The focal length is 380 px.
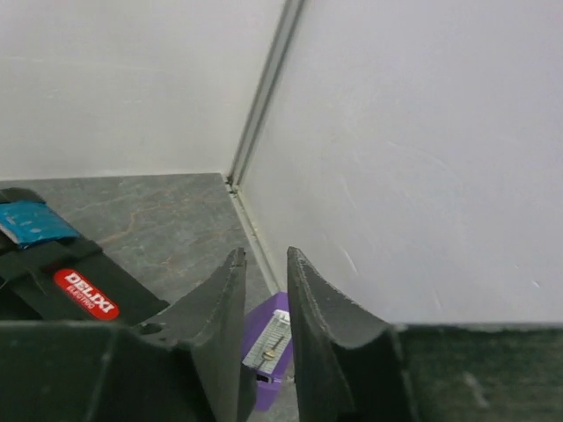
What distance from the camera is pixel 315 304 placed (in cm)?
8.9

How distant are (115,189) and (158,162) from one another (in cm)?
10.3

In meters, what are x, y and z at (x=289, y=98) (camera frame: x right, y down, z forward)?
(0.015, -0.202, 0.686)

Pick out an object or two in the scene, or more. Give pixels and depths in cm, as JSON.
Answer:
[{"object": "red-labelled handle", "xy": [85, 293], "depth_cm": 37.3}]

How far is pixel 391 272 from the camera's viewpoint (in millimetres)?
518

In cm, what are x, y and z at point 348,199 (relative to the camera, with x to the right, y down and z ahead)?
(10.1, -1.8, 57.6)

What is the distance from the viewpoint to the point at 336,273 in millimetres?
613

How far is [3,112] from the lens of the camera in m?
0.576

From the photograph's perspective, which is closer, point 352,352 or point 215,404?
point 352,352

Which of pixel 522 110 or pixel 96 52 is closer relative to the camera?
pixel 522 110

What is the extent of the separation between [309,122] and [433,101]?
0.785ft

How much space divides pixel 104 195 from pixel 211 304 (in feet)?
2.278

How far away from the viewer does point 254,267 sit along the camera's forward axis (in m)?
0.714

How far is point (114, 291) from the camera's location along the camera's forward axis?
0.403m

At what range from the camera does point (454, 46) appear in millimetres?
413

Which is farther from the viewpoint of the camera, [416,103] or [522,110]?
[416,103]

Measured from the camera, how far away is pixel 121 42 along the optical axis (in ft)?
1.884

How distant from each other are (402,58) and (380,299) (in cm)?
31.9
